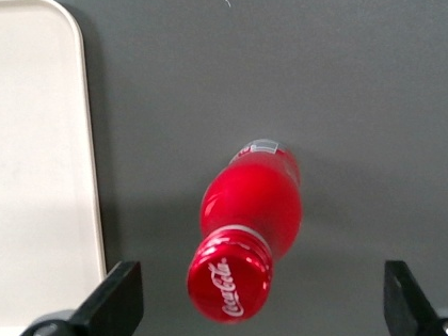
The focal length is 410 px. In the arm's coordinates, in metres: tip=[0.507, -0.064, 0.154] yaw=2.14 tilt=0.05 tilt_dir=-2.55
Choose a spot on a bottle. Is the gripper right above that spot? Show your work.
Bottle: at (248, 224)
Where the gripper would land: (258, 268)
Gap right in the image ≈ -0.003 m
Gap up in the image ≈ 0.015 m
Image right, in the arm's axes = (cos(yaw), sin(yaw)) = (cos(2.14), sin(2.14)) = (-0.539, 0.842)
Image up, in the arm's axes = (-sin(yaw), cos(yaw)) = (-0.842, -0.539)
Move = gap right × image right + gap up × image up = -0.003 × (-0.539, 0.842) + 0.015 × (-0.842, -0.539) = (-0.011, -0.011) m
Target = tip + move = (0.507, -0.064) + (-0.011, -0.011) = (0.496, -0.075) m
Distance to move = √((-0.011)² + (-0.011)²) = 0.016 m
Lined up (within 0.02 m)? 0.016 < 0.02, so yes
